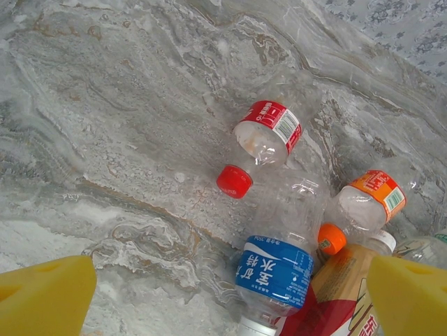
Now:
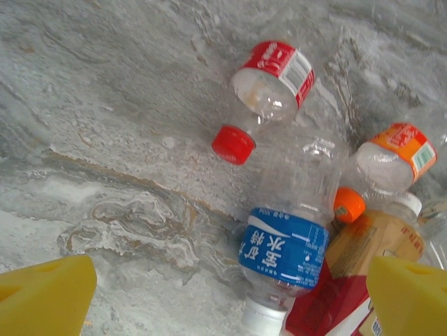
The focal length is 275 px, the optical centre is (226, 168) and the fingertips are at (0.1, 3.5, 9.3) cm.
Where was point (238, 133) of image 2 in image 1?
[239, 171]
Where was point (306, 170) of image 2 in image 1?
[294, 205]
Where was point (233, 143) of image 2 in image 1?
[234, 180]
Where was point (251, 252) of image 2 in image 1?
[247, 273]
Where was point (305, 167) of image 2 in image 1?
[293, 202]
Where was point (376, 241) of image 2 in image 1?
[355, 270]
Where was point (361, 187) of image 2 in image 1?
[342, 223]
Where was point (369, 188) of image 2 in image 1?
[349, 225]
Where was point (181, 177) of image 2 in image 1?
[188, 207]
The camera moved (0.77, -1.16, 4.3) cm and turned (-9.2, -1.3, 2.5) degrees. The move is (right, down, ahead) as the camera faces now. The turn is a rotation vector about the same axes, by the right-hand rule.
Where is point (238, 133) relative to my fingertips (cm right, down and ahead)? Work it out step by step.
In image 1: (239, 171)
Lens distortion: small
Corrected for the turn = (239, 171) rotated by (9.2, 1.3, -2.5) degrees = (245, 126)
Shift in x = 245 − 238 = 7 px, too small to triangulate
Depth by eye ≈ 20.7 cm
Right of the camera = (x − centre x) × depth / focal length = (238 − 226) × 20.7 / 275 = 0.9 cm
Down from the camera = (y − centre y) × depth / focal length = (133 − 168) × 20.7 / 275 = -2.6 cm
Offset = (right, down, depth) − fingertips = (0.9, -2.6, 20.7) − (0.1, 3.5, 9.3) = (0.8, -6.1, 11.4) cm
Between the fingers? no
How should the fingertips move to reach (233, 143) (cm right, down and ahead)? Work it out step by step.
In image 1: (234, 180)
Lens distortion: small
Corrected for the turn = (234, 180) rotated by (9.2, 1.3, -2.5) degrees = (240, 135)
Shift in y = 135 − 143 = -8 px, too small to triangulate
Depth by eye ≈ 20.3 cm
Right of the camera = (x − centre x) × depth / focal length = (233 − 226) × 20.3 / 275 = 0.5 cm
Down from the camera = (y − centre y) × depth / focal length = (143 − 168) × 20.3 / 275 = -1.8 cm
Offset = (right, down, depth) − fingertips = (0.5, -1.8, 20.3) − (0.1, 3.5, 9.3) = (0.4, -5.3, 11.0) cm
Between the fingers? no
